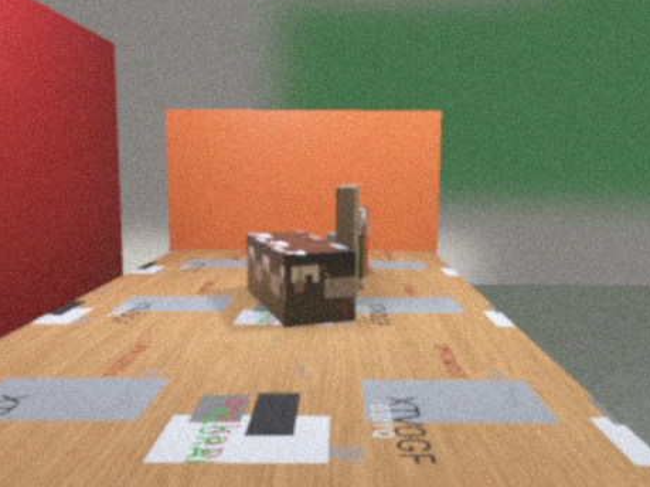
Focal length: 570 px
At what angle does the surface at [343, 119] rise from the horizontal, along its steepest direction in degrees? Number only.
90
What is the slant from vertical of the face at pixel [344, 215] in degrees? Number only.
0
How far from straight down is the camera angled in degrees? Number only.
82
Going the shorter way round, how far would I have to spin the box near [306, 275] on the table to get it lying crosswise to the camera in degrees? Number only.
71
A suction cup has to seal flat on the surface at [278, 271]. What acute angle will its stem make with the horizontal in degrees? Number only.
0
